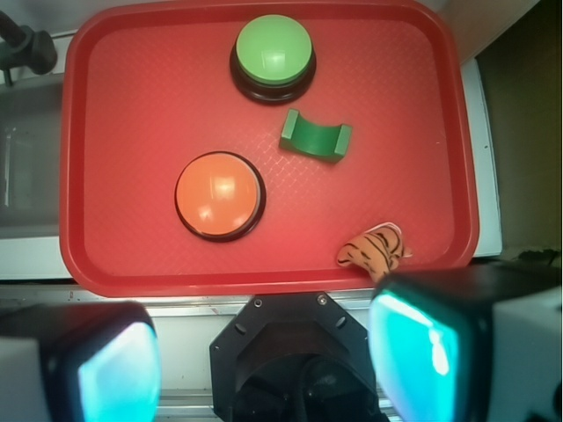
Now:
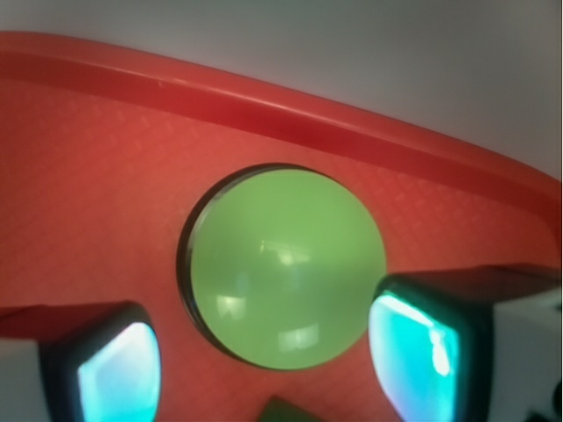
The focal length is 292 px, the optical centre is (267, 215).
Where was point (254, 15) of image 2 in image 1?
out of view
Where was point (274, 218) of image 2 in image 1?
[264, 31]
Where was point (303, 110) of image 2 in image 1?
out of view
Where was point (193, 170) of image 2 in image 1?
[227, 38]
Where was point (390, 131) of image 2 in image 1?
out of view
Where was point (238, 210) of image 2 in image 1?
[250, 32]
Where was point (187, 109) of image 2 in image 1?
[218, 14]
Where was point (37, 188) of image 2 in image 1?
[165, 61]
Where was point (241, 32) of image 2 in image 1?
out of view
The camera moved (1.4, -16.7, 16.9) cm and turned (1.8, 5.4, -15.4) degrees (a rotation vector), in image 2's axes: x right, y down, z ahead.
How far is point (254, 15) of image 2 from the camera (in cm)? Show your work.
Same point in image 1: out of view, so can't triangulate
Depth ≈ 13.7 cm
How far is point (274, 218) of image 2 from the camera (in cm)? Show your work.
Same point in image 1: (264, 31)
Lens distortion: small
Without the rotation = (264, 31) rotated by (-1.8, -5.4, 15.4) degrees = (284, 46)
Parallax in y = 46 - 218 = -172 px
Pixels from centre = 46 - 215 = -169 px
Depth = (focal length × move down - pixels from centre × move ahead) / parallax = (292 × (-16.7) - (-169) × 16.9) / (-172) = (-4876.4 - (-2856.1)) / (-172) = -2020.3 / (-172) = 11.7 cm
